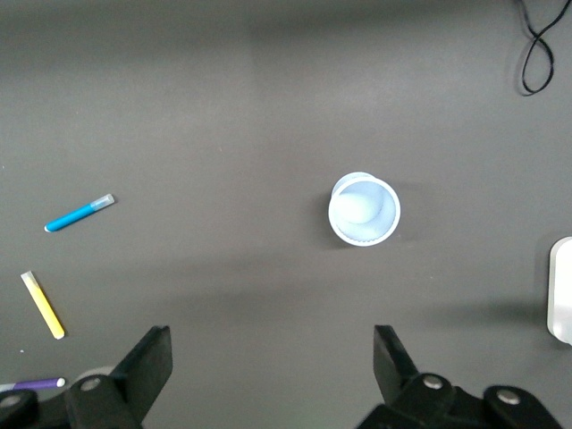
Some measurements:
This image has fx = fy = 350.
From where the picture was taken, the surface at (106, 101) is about 54.7 centimeters away.
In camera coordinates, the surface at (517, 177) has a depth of 51.6 centimeters.
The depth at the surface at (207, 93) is 53.1 centimeters.
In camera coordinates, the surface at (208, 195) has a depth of 56.0 centimeters.
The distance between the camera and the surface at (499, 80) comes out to 49.5 centimeters.
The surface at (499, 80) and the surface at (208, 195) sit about 46.7 centimeters from each other.
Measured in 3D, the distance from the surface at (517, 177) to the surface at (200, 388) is 63.8 centimeters.
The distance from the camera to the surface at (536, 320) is 55.2 centimeters.
